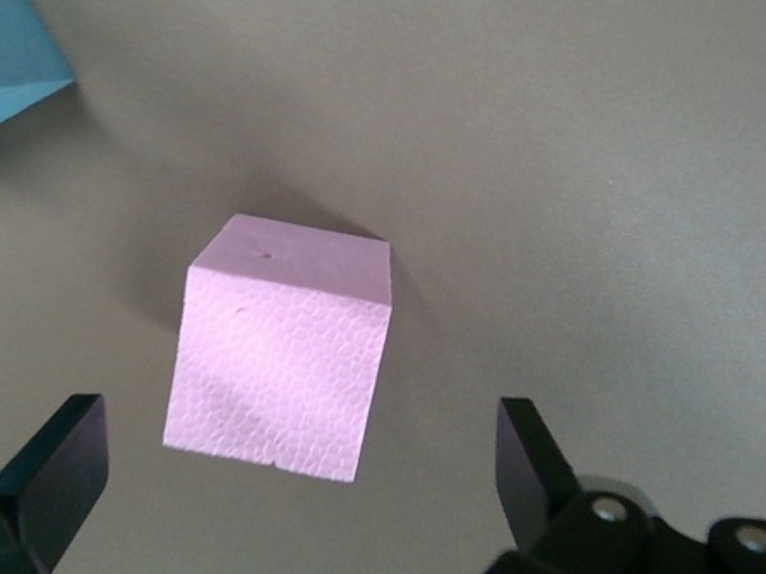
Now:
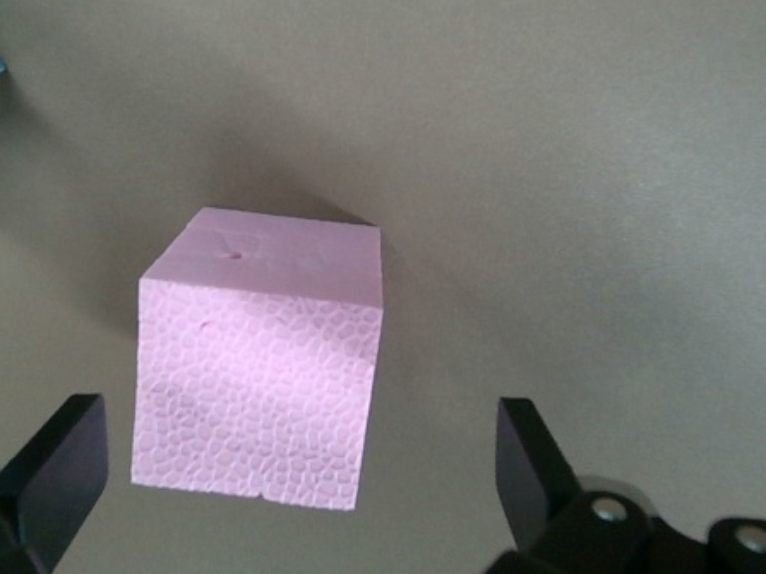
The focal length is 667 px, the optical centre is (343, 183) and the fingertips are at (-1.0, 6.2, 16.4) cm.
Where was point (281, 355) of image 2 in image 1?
[302, 341]
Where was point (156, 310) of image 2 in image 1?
[200, 294]
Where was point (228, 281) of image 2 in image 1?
[262, 275]
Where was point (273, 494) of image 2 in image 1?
[284, 462]
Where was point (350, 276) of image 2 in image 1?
[364, 279]
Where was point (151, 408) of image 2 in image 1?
[187, 379]
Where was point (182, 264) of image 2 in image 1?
[222, 258]
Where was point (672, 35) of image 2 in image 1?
[654, 93]
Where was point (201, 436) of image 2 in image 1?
[227, 406]
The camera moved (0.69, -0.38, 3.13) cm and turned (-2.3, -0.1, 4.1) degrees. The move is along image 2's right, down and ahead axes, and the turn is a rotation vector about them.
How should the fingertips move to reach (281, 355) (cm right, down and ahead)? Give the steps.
Match in image 1: (302, 341)
Lens distortion: small
Corrected for the turn = (302, 341) rotated by (2.3, 0.1, -4.1) degrees = (314, 315)
Disparity in y = 315 - 355 = -40 px
Pixels from centre = 315 - 183 = 132 px
Depth = (focal length * move down - pixels from centre * move ahead) / disparity = (667 * (-0.38) - 132 * 3.13) / (-40) = (-253.46 - 413.16) / (-40) = -666.62 / (-40) = 16.7 cm
Right of the camera = (x - centre x) * depth / focal length = (281 - 343) * 16.7 / 667 = -1.6 cm
Down from the camera = (y - centre y) * depth / focal length = (355 - 183) * 16.7 / 667 = 4.3 cm
From the fingertips = (right, down, depth) - fingertips = (-1.6, 4.3, 16.7) - (-1.0, 6.2, 16.4) = (-0.6, -1.9, 0.3) cm
Would the fingertips close on that exact spot? no
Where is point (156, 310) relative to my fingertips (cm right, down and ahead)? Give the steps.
Match in image 1: (200, 294)
Lens distortion: small
Corrected for the turn = (200, 294) rotated by (2.3, 0.1, -4.1) degrees = (209, 276)
Disparity in x = 209 - 156 = 53 px
Pixels from centre = 209 - 343 = -134 px
Depth = (focal length * move right - pixels from centre * move ahead) / disparity = (667 * 0.69 - (-134) * 3.13) / 53 = (460.23 - (-419.42)) / 53 = 879.65 / 53 = 16.6 cm
Right of the camera = (x - centre x) * depth / focal length = (156 - 343) * 16.6 / 667 = -4.7 cm
Down from the camera = (y - centre y) * depth / focal length = (310 - 183) * 16.6 / 667 = 3.2 cm
From the fingertips = (right, down, depth) - fingertips = (-4.7, 3.2, 16.6) - (-1.0, 6.2, 16.4) = (-3.7, -3.0, 0.2) cm
Would the fingertips close on that exact spot? no
